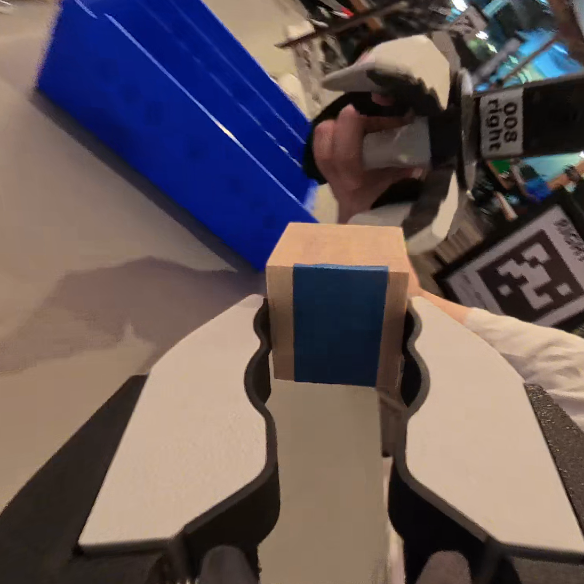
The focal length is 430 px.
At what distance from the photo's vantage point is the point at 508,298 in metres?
0.849

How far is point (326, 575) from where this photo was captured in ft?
1.098

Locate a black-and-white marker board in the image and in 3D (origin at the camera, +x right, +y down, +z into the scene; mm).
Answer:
(532,281), at (488, -16, 814)

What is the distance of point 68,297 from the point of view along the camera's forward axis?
0.327m

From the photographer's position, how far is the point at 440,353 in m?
0.097

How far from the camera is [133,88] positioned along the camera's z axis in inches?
15.83

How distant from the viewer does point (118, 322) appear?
13.45 inches

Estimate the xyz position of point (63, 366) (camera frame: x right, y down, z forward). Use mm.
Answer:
(-145, 51, 295)

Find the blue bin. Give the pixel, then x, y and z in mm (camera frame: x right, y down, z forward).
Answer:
[160, 114], at (-110, -151, 411)

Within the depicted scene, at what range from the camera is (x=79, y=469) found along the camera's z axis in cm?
7.4

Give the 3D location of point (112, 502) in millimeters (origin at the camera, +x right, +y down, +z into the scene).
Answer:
(-27, 33, 68)

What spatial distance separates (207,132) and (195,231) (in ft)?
0.331

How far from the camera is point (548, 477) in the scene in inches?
2.57

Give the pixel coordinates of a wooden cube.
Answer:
[341, 330]
